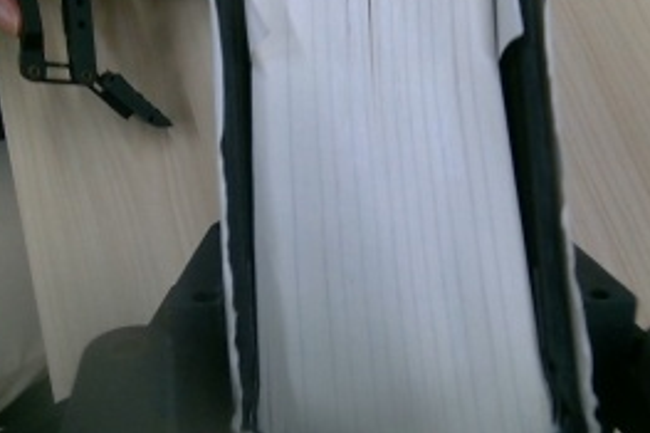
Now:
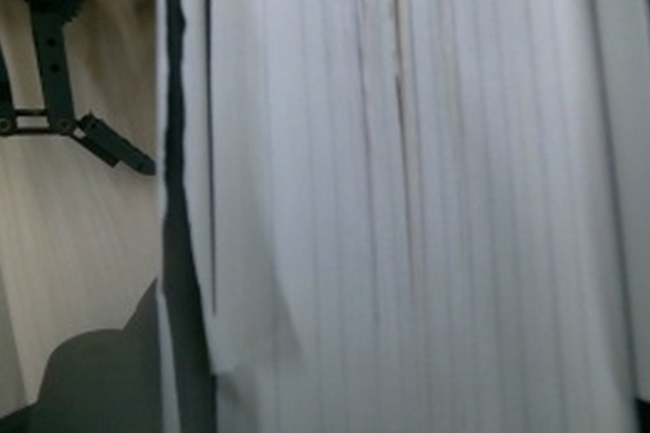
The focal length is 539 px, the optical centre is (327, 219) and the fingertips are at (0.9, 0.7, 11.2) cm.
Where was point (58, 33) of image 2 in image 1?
out of view
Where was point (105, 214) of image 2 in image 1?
[118, 167]
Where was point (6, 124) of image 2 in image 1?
[36, 71]
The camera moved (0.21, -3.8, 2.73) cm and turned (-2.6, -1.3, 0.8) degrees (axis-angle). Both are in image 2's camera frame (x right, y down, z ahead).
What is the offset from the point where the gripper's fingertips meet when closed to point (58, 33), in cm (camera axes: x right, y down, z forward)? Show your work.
In image 1: out of view, so can't triangulate
Depth ~ 21.6 cm
Right of the camera = (x - centre x) * depth / focal length = (58 - 327) * 21.6 / 539 = -10.8 cm
Down from the camera = (y - centre y) * depth / focal length = (33 - 219) * 21.6 / 539 = -7.5 cm
From the fingertips = (right, down, depth) - fingertips = (-10.8, -7.5, 21.6) - (0.9, 0.7, 11.2) = (-11.7, -8.2, 10.4) cm
Between the fingers? no
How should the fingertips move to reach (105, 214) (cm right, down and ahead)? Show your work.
In image 1: (118, 167)
Lens distortion: small
Corrected for the turn = (118, 167) rotated by (2.6, 1.3, -0.8) degrees = (130, 146)
Disparity in y = 146 - 214 = -68 px
Pixels from centre = 146 - 219 = -73 px
Depth = (focal length * move down - pixels from centre * move ahead) / disparity = (539 * (-3.8) - (-73) * 2.73) / (-68) = (-2048.2 - (-199.29)) / (-68) = -1848.91 / (-68) = 27.2 cm
Right of the camera = (x - centre x) * depth / focal length = (105 - 327) * 27.2 / 539 = -11.2 cm
Down from the camera = (y - centre y) * depth / focal length = (214 - 219) * 27.2 / 539 = -0.3 cm
From the fingertips = (right, down, depth) - fingertips = (-11.2, -0.3, 27.2) - (0.9, 0.7, 11.2) = (-12.1, -1.0, 16.0) cm
Between the fingers? no
